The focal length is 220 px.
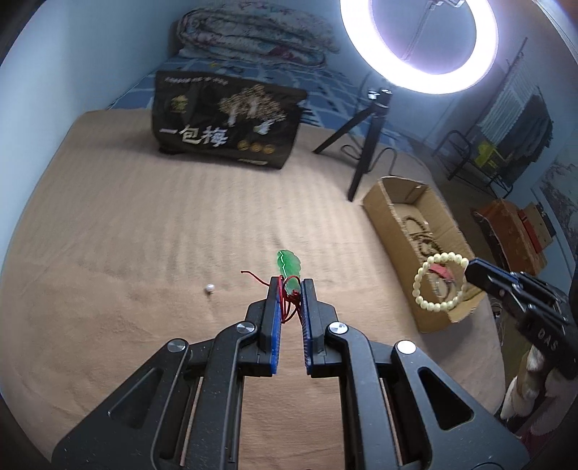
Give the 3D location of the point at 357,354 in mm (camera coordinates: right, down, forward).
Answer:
(23, 43, 65)

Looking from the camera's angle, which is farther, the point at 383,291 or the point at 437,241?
the point at 437,241

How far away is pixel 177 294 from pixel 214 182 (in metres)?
0.177

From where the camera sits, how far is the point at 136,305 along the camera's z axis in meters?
0.187

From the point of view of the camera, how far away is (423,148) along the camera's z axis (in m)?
1.806

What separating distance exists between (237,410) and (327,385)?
20.4 centimetres

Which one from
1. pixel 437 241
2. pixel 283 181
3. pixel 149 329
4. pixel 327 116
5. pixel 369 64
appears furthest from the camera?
pixel 327 116

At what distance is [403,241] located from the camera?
293 millimetres

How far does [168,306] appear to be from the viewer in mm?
201

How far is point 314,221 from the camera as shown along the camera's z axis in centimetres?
33.3

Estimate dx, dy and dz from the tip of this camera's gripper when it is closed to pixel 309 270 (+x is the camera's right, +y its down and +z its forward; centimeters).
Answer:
(2.6, 1.9, 15.0)

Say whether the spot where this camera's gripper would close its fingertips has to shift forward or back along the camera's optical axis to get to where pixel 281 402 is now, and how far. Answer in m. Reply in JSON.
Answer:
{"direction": "forward", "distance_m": 0.047}

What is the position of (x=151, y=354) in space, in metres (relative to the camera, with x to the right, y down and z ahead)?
(-0.140, 0.127, 0.166)

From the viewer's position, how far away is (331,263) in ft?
0.976

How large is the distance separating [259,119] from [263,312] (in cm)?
29.3

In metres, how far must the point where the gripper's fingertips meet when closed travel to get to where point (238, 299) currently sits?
0.124

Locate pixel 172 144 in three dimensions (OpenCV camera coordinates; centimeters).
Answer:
(-19.3, -13.6, 31.0)

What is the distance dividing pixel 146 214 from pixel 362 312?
0.312m

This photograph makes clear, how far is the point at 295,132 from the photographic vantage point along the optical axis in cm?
32.4

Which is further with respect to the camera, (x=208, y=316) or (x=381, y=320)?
(x=381, y=320)

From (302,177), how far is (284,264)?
281 mm

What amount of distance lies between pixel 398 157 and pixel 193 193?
0.572m

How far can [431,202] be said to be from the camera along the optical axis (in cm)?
40.2

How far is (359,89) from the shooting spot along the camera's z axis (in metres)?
1.053

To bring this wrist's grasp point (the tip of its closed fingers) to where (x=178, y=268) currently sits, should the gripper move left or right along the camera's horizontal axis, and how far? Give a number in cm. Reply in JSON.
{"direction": "left", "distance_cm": 12.7}

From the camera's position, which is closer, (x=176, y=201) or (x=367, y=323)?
(x=367, y=323)

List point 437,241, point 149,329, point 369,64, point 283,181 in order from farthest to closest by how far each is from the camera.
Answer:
point 437,241 > point 283,181 > point 369,64 > point 149,329
